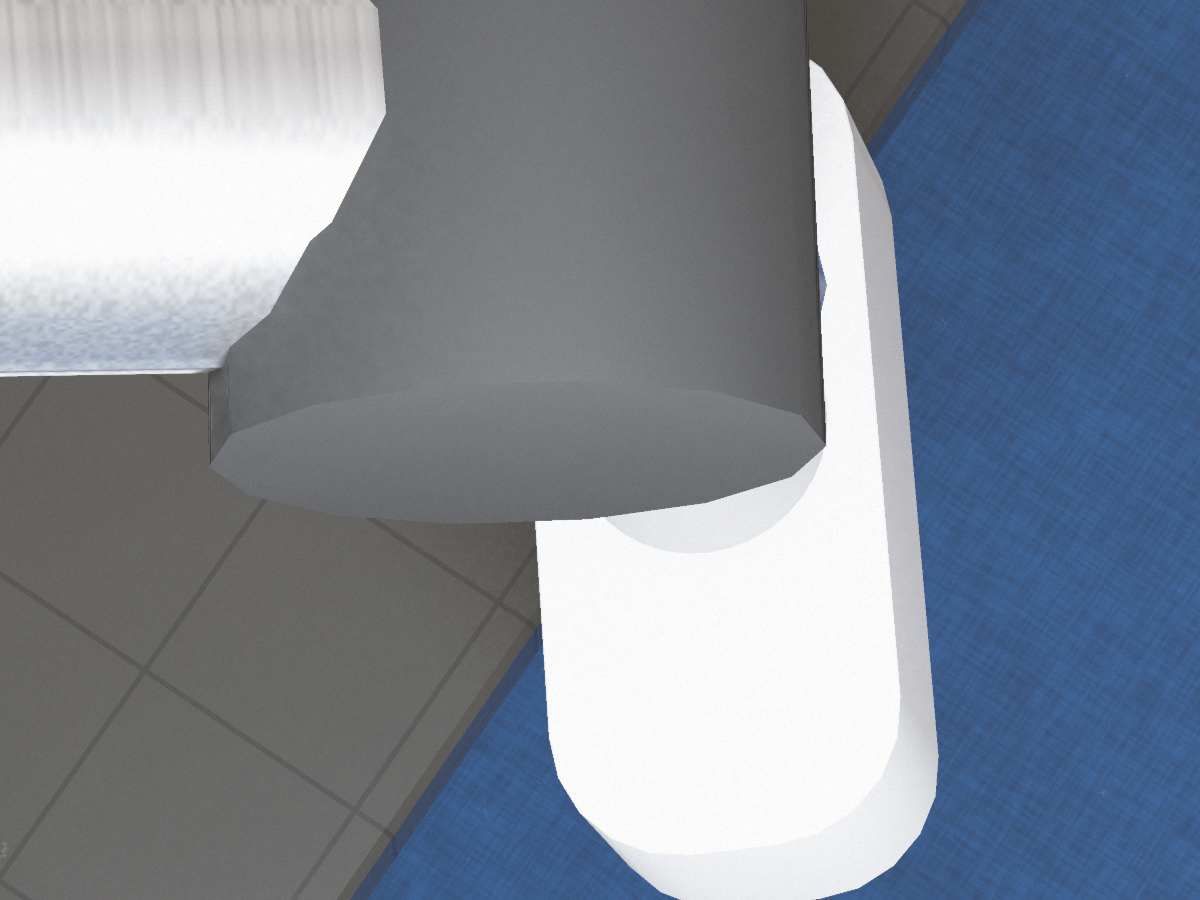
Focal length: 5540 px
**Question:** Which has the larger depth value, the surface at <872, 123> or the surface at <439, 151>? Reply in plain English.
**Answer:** The surface at <872, 123> is farther.

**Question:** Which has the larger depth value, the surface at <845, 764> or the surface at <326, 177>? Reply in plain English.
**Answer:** The surface at <845, 764> is farther.

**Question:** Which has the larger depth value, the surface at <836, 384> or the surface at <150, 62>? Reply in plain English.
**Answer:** The surface at <836, 384> is farther.

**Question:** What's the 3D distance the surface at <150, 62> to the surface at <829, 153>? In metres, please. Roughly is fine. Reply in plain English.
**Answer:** Approximately 0.21 m.

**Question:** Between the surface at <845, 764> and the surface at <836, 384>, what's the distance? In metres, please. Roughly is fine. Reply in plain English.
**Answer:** Close to 0.06 m.

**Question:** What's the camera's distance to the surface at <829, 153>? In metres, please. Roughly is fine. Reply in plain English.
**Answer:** 0.89 m, roughly.

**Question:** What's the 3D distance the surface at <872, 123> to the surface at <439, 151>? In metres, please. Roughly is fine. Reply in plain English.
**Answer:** About 0.44 m.

